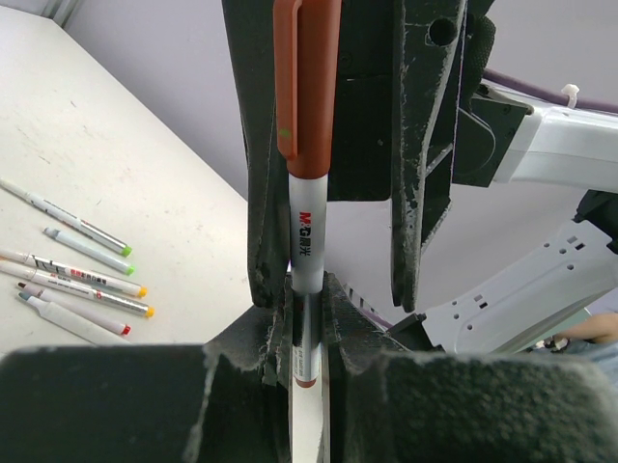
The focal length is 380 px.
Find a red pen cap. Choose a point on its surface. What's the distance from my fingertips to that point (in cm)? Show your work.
Where the fingertips would meet: at (309, 281), depth ~ 14.9 cm
Red pen cap: at (305, 33), depth ~ 7.3 cm
Forward = object depth - fingertip depth = 7.3 - 14.9 = -7.6 cm
Right of the fingertips ~ -0.1 cm
Down from the fingertips ~ -5.7 cm
Total distance = sqrt(forward**2 + right**2 + down**2) = sqrt((-7.6)**2 + (-0.1)**2 + (-5.7)**2) = 9.5 cm
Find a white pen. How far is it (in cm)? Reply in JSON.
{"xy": [91, 277], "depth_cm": 32.7}
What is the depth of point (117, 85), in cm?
64.0
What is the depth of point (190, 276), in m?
0.434
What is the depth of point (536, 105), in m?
0.244
